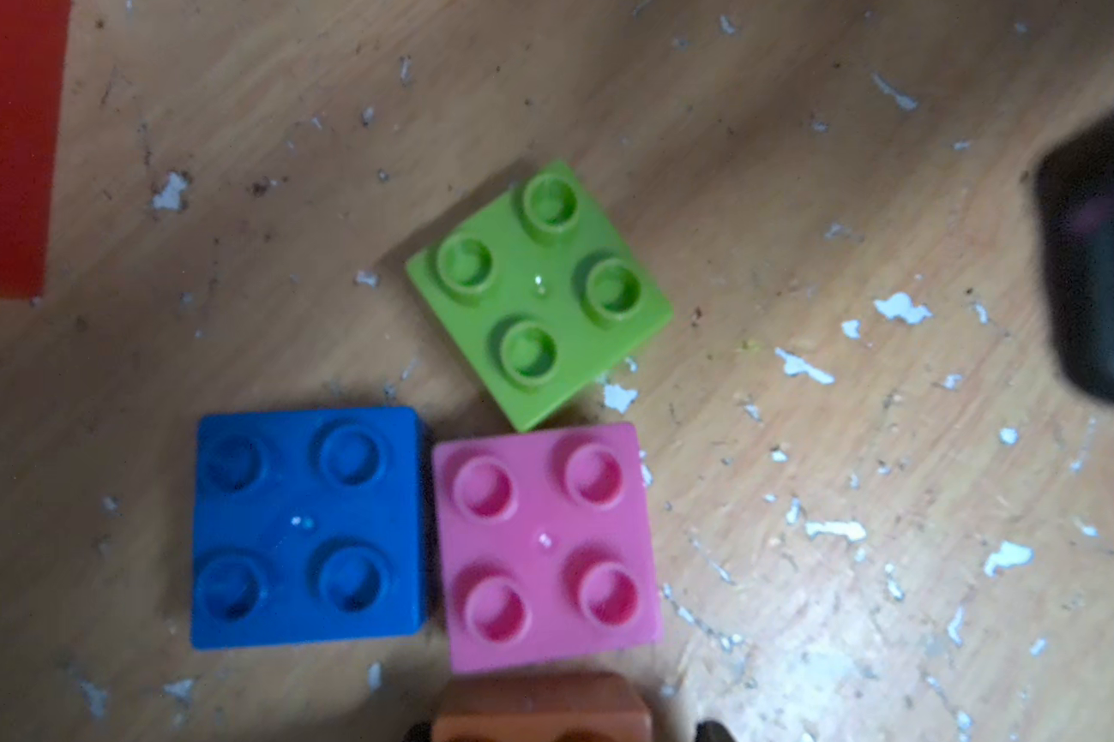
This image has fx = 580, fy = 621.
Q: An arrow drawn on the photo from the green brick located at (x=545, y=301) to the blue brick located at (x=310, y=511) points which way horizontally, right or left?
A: Left
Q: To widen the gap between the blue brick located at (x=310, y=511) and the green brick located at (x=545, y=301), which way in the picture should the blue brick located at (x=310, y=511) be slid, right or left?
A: Left
